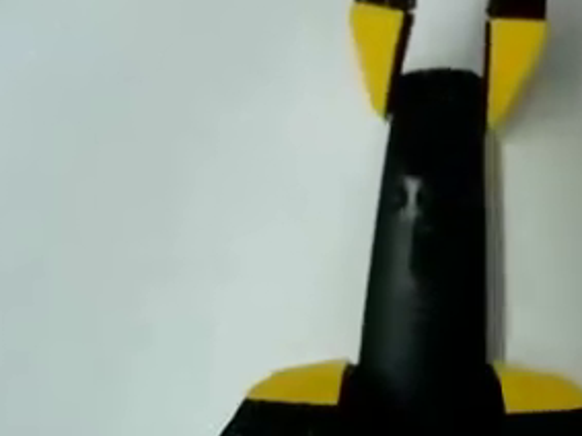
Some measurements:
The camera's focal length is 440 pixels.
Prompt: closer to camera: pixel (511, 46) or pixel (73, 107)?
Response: pixel (511, 46)

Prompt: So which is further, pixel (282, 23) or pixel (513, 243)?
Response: pixel (282, 23)

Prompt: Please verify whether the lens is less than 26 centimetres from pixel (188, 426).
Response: yep

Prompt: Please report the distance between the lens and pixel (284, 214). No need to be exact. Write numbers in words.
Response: nineteen centimetres

